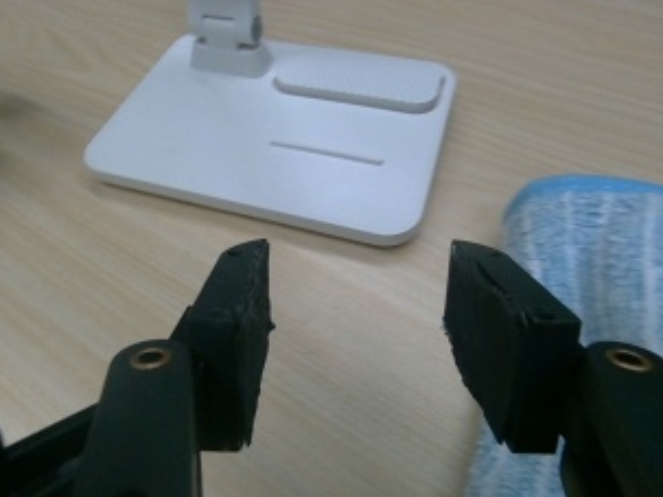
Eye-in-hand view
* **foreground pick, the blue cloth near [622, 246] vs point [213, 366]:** point [213, 366]
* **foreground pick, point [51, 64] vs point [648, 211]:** point [648, 211]
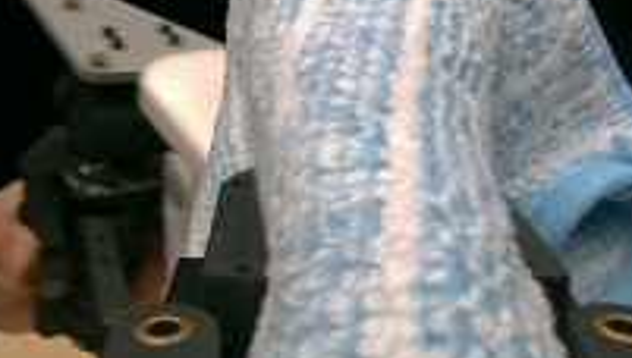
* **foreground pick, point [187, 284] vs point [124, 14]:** point [187, 284]
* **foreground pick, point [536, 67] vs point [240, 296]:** point [240, 296]
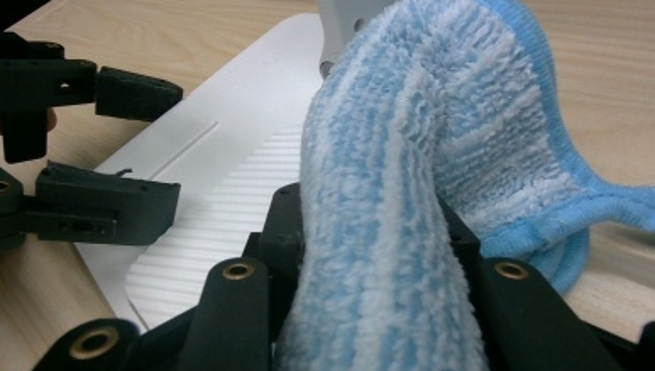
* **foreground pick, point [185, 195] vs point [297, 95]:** point [185, 195]
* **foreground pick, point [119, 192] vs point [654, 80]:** point [119, 192]
